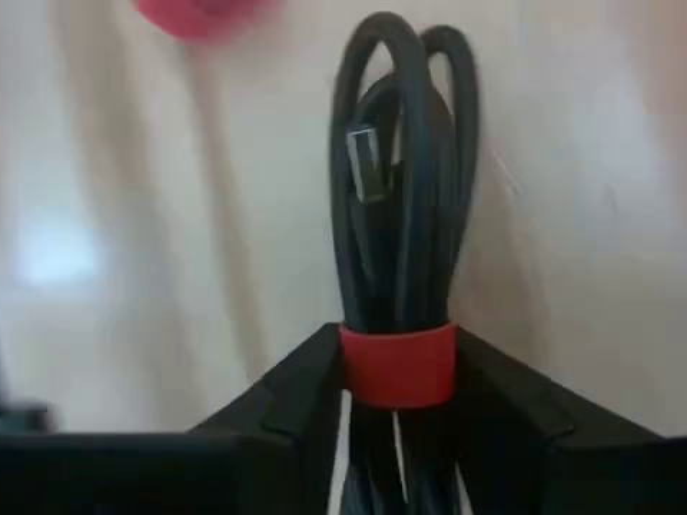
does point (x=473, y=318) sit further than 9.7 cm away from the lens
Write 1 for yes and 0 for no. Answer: 1
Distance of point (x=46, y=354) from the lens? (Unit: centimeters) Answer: 16.1 cm.
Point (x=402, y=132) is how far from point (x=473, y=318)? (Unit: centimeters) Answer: Looks like 5.7 cm.
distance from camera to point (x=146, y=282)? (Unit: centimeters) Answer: Somewhere near 14.9 cm.
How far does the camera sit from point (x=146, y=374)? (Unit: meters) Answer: About 0.151 m.
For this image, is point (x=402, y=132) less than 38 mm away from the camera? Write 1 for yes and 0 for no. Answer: 0
